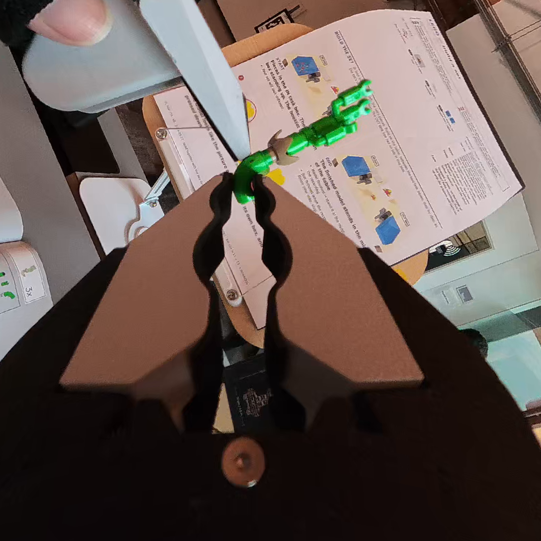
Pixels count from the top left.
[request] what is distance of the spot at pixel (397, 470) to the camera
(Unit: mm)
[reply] Roughly 56 mm.
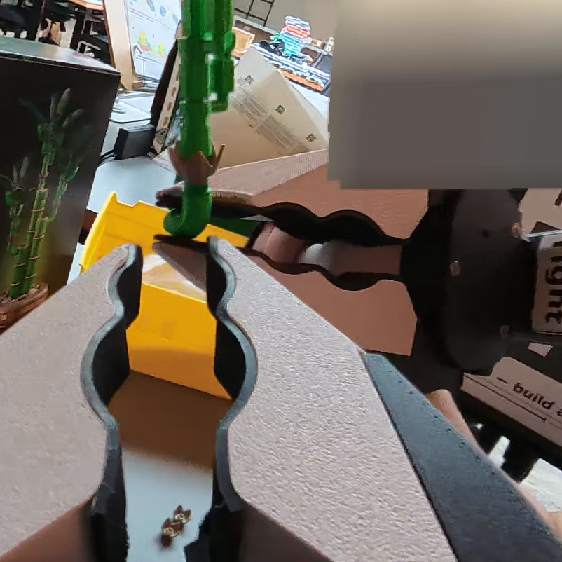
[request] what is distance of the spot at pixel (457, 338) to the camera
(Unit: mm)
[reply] Roughly 221 mm.
